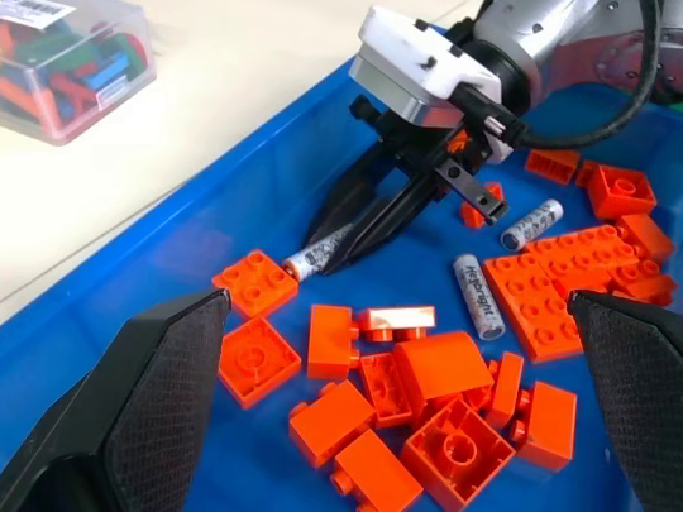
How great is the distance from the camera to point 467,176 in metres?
0.238

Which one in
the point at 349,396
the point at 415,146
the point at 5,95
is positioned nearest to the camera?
the point at 349,396

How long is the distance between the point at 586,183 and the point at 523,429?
7.57 inches

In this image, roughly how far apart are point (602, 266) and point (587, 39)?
0.388ft

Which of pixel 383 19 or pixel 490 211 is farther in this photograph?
pixel 490 211

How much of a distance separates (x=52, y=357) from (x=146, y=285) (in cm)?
4.3

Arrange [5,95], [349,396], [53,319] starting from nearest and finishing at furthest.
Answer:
[53,319] < [349,396] < [5,95]

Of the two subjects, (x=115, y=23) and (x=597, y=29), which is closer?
(x=597, y=29)

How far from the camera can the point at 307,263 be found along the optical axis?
0.830 feet

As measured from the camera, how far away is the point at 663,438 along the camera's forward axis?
70mm

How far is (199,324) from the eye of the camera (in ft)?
0.279

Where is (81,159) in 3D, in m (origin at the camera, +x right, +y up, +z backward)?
(-0.167, 0.062, -0.323)

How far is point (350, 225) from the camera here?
10.50 inches

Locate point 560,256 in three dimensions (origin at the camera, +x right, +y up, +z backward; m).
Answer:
(0.122, 0.000, -0.273)

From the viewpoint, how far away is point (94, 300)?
182mm

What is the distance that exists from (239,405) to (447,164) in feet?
0.479

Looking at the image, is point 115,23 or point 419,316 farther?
point 115,23

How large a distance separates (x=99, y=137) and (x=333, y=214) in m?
0.183

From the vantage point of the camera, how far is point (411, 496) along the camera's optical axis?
7.07 inches

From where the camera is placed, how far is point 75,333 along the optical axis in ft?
0.590

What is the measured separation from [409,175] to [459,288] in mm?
66

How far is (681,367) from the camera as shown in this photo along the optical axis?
6.6 cm

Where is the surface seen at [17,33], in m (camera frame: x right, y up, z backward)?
(-0.206, 0.142, -0.322)
